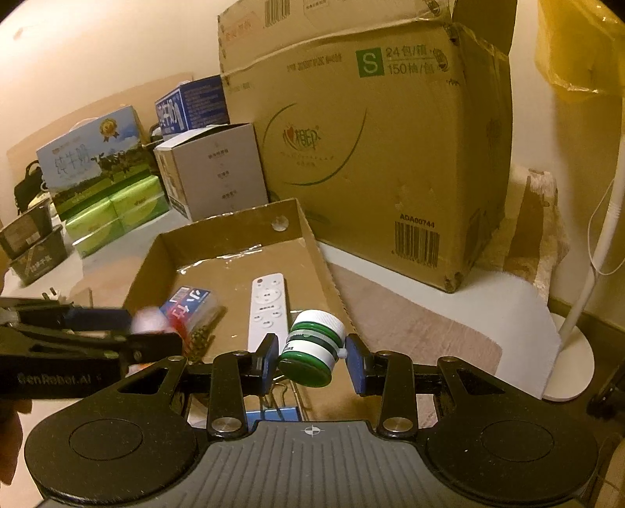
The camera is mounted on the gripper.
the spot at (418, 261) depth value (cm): 30
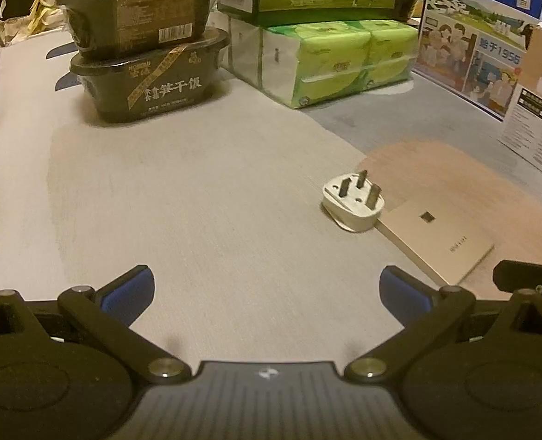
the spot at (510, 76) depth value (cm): 40
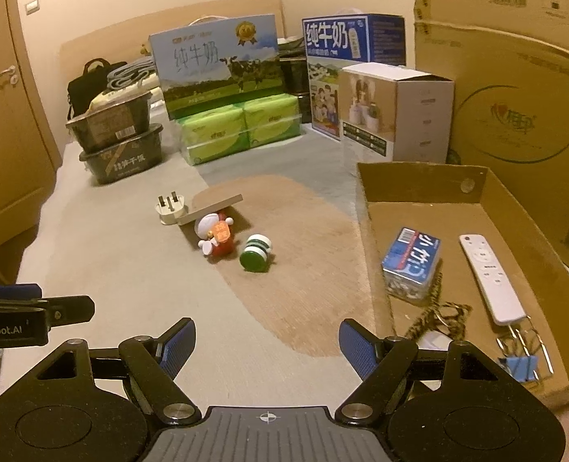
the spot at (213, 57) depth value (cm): 55
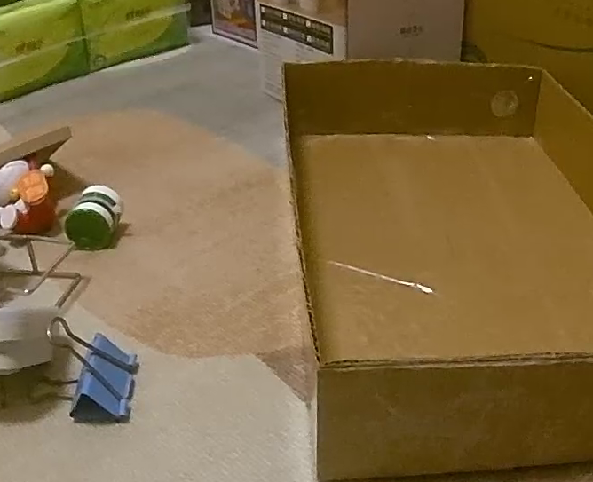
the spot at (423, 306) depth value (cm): 35
